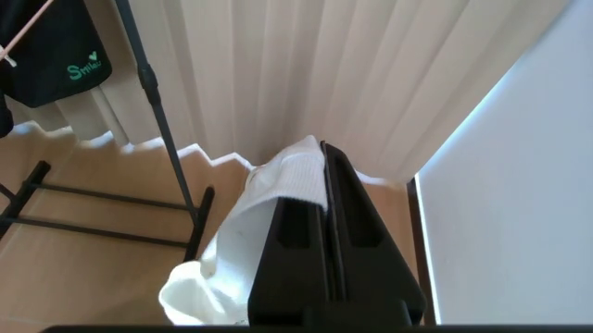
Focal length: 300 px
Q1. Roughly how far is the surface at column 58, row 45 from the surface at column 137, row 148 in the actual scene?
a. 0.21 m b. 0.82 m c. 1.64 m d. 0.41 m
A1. b

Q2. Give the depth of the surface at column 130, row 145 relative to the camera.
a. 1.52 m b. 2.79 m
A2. a

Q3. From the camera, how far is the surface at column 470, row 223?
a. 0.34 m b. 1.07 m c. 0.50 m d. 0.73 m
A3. b

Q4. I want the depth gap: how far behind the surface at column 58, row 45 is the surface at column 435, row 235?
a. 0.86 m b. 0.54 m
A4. b

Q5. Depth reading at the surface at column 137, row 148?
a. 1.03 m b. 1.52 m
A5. b

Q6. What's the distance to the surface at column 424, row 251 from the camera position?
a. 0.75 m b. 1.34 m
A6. b

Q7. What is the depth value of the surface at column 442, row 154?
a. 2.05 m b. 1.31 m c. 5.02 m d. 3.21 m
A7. b

